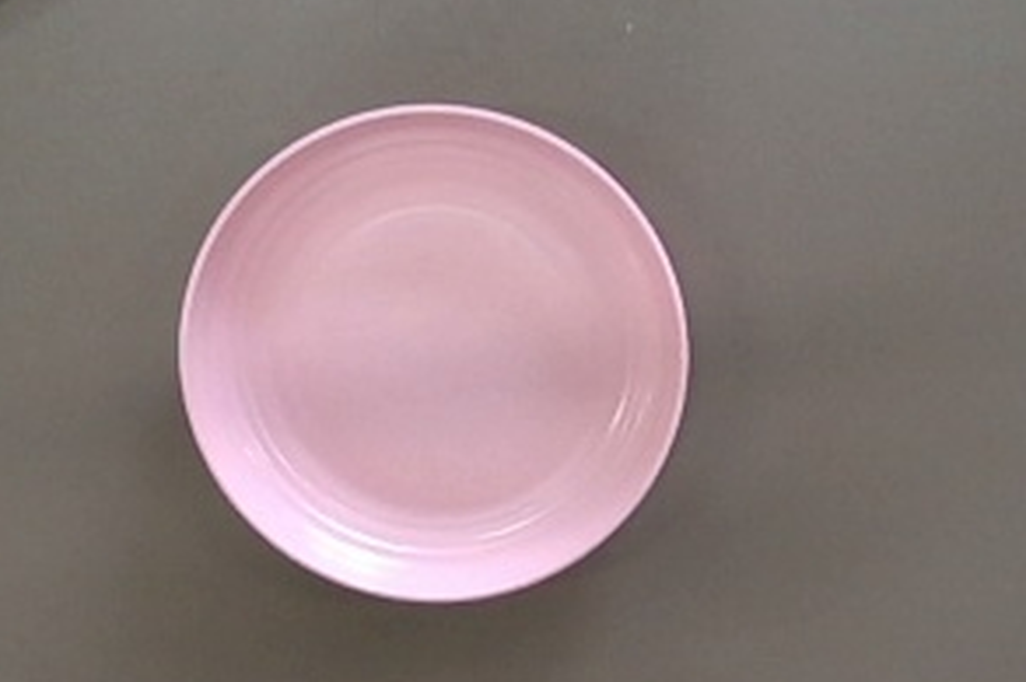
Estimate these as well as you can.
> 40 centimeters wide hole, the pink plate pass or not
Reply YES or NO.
YES
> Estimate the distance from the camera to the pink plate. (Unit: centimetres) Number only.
55.2
